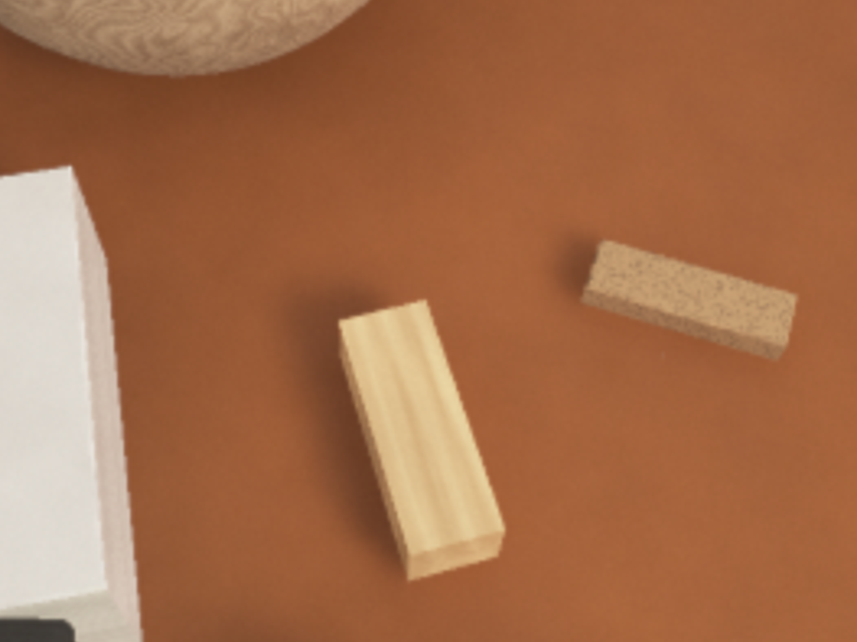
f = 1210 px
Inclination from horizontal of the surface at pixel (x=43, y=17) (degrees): 76
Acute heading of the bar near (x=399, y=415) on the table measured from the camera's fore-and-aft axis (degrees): 21
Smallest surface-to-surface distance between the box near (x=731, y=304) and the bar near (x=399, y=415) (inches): 1.7
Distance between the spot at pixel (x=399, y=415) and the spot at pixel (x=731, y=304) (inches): 3.8
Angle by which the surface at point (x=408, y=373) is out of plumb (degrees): 90
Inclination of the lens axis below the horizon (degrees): 61
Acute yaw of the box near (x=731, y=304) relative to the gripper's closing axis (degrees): 19
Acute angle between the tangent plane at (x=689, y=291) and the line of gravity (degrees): 90
